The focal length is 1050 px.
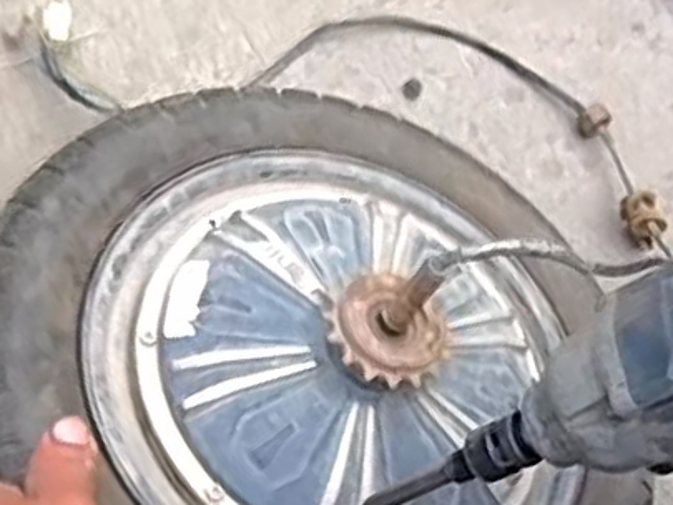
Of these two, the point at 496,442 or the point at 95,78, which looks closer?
the point at 496,442

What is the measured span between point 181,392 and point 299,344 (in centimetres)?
6.2

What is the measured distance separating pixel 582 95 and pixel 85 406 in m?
0.414

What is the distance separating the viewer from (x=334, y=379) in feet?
1.669

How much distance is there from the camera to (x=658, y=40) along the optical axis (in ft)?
2.453

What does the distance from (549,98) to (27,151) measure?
13.96 inches

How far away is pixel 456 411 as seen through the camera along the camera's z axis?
52.6 centimetres

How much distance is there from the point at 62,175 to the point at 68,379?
0.350 ft

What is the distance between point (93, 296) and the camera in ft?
1.668

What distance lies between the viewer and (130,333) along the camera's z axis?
1.690 feet

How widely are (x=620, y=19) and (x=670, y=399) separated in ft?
1.599

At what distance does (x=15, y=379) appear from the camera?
1.523 ft

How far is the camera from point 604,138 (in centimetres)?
70.9

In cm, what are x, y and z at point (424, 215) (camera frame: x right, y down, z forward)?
(5.4, -2.2, 62.8)

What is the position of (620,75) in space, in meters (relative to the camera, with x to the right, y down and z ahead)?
(0.203, -0.126, 0.740)

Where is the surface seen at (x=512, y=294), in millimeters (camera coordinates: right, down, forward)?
(105, 25, 616)

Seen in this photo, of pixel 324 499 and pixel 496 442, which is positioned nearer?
pixel 496 442

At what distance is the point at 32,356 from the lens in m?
0.472

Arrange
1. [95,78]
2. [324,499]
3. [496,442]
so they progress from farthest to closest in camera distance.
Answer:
[95,78] > [324,499] > [496,442]

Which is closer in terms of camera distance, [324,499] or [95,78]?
[324,499]

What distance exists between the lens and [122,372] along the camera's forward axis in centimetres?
50.4

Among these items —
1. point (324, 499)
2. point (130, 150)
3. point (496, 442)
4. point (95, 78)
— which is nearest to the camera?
point (496, 442)

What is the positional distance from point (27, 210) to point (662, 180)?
422 mm
